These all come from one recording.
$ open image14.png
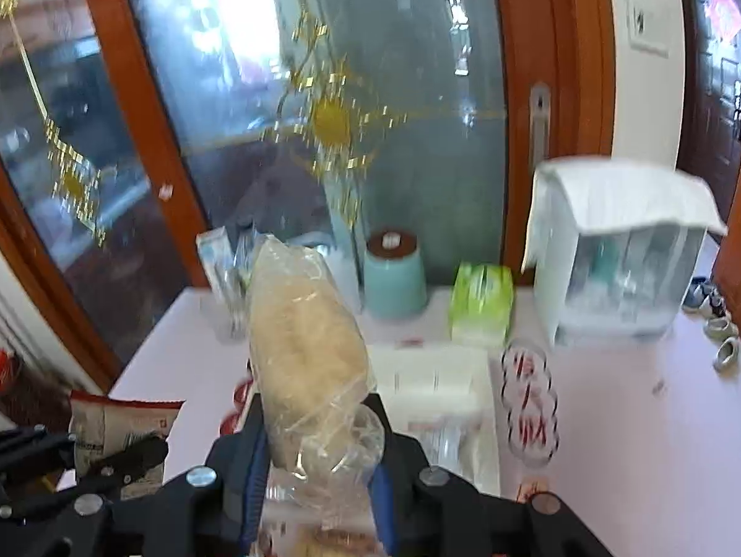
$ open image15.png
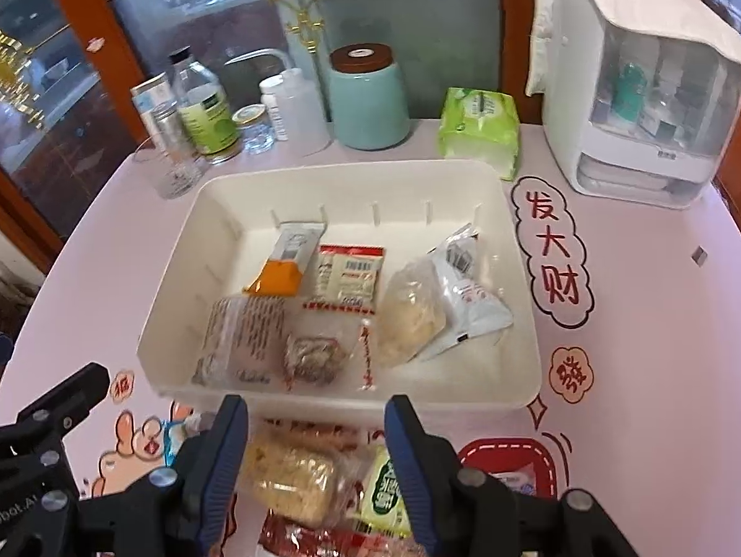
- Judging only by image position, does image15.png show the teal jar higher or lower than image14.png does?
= higher
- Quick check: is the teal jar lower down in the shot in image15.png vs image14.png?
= no
